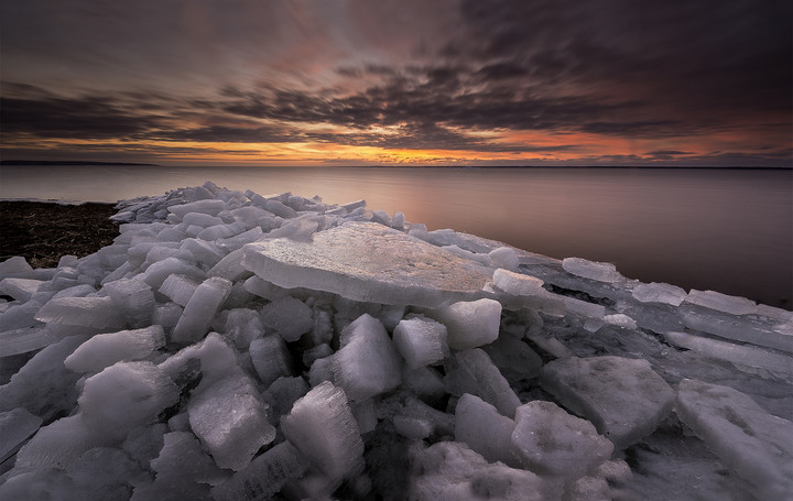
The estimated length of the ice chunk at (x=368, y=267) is 4.4 ft.
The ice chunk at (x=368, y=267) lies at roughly 7.6 ft from the camera.
